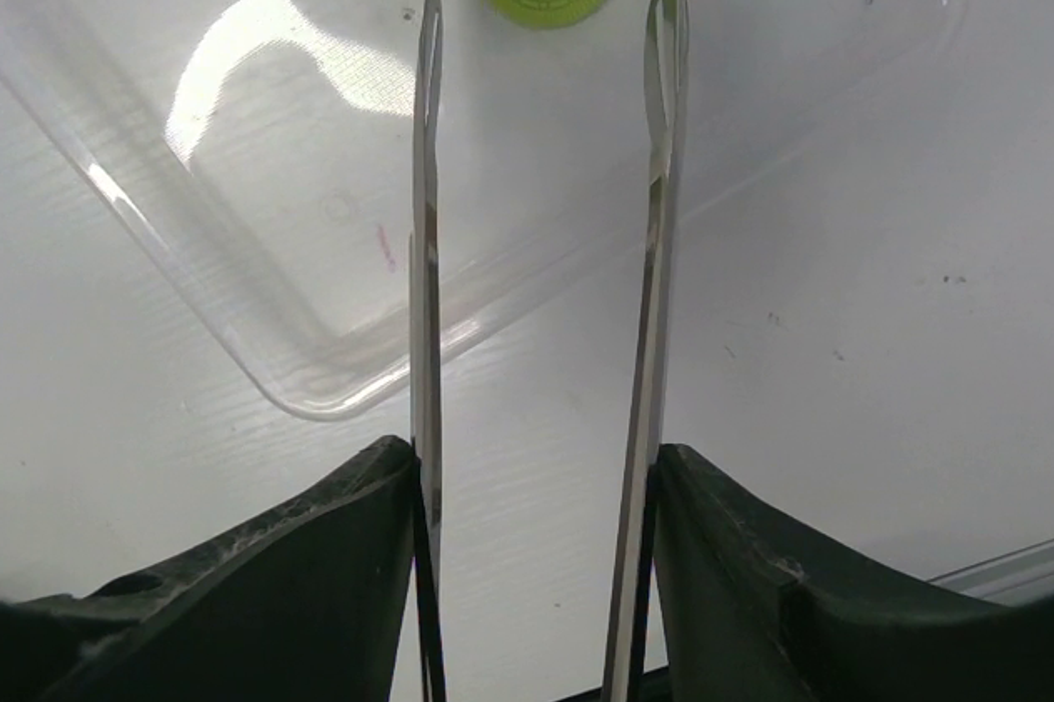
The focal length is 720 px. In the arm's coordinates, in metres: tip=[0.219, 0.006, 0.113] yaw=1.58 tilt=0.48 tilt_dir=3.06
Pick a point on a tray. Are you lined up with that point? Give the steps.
Tray: pixel (177, 244)
Where the gripper would land: (522, 292)
Offset right in the image ≈ -0.113 m
Offset up in the image ≈ 0.017 m
Image right, in the arm's axes = (cos(yaw), sin(yaw)) = (cos(1.58), sin(1.58)) = (-0.009, 1.000)
Image up, in the arm's axes = (-sin(yaw), cos(yaw)) = (-1.000, -0.009)
Move = offset right × image right + offset up × image up = -0.113 × (-0.009, 1.000) + 0.017 × (-1.000, -0.009) = (-0.016, -0.113) m
Target = tip + move = (0.219, 0.006) + (-0.016, -0.113) = (0.203, -0.107) m
Length of the move = √((-0.016)² + (-0.113)²) = 0.114 m
Lined up (within 0.02 m)? 0.114 ≥ 0.02, so no
